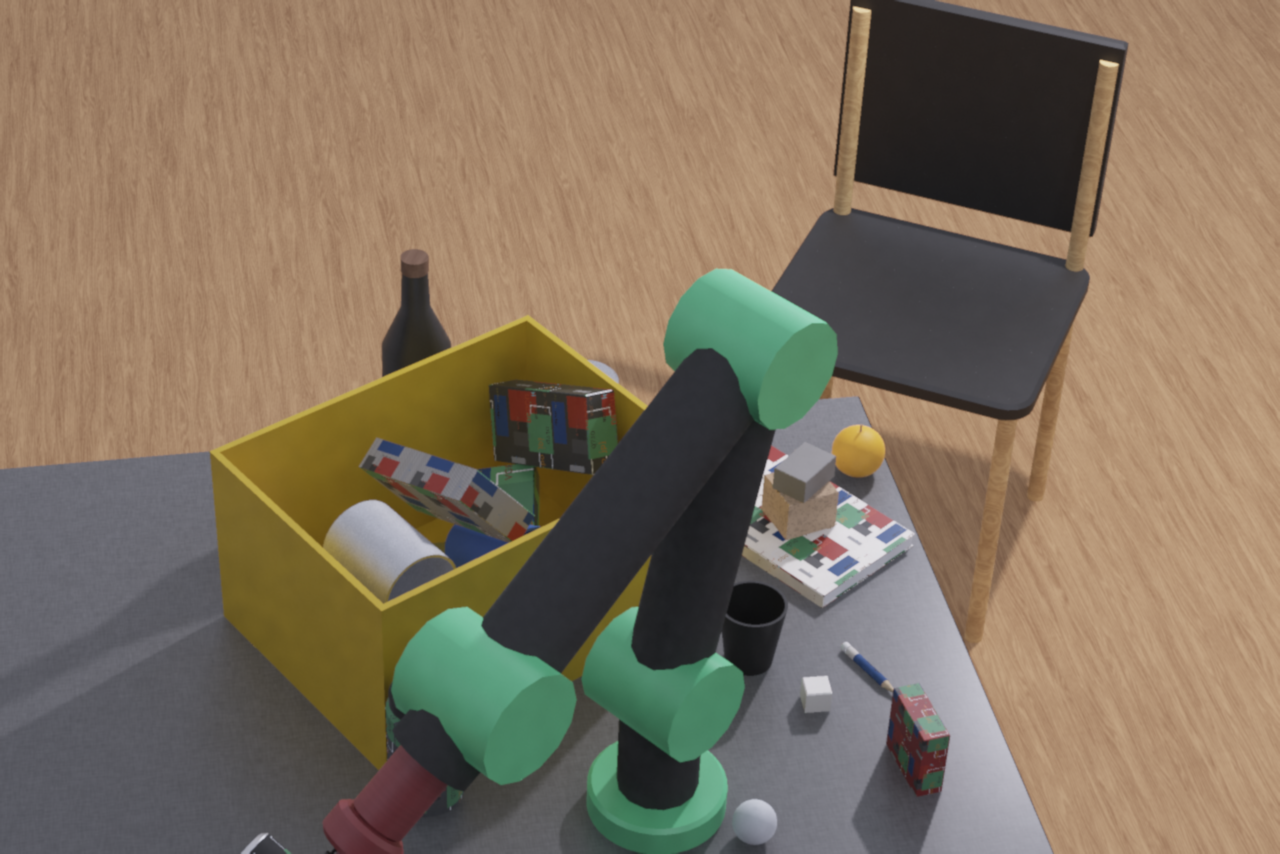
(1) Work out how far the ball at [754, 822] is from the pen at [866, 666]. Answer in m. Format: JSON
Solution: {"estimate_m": 0.28}
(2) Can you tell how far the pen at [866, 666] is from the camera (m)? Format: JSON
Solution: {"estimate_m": 2.59}
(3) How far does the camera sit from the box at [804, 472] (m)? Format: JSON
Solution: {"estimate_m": 2.70}
